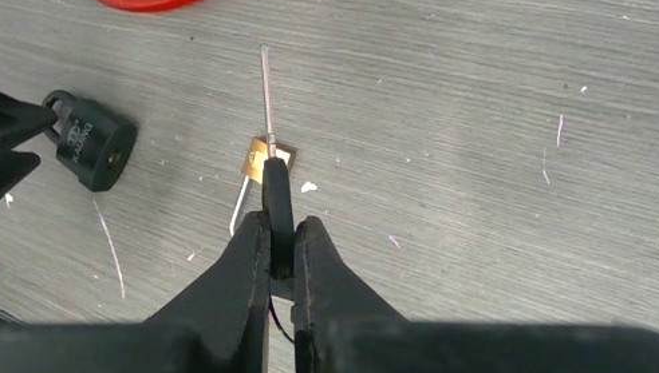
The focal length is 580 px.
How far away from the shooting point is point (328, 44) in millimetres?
365

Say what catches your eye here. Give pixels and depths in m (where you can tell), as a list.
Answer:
- key [273,193]
- padlock [91,138]: 0.406 m

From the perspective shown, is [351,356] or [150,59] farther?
[150,59]

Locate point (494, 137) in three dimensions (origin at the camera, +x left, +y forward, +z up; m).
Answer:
(-0.094, 0.335, 0.029)

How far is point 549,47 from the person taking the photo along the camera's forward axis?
1.052 feet

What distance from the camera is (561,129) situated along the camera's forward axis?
323mm

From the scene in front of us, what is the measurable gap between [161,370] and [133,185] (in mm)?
420

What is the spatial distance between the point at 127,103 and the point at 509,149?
27.2 cm

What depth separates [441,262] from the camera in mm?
353

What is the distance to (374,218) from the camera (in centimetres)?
36.5

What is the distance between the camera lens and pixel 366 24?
35.5 centimetres

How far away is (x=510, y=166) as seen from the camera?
0.33 meters

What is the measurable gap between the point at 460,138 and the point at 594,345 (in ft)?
1.03

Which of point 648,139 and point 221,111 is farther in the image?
point 221,111

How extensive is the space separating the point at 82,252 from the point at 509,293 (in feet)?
1.05

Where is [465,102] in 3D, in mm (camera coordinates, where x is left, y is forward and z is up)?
(-78, 339, 49)

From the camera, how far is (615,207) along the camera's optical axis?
317 mm
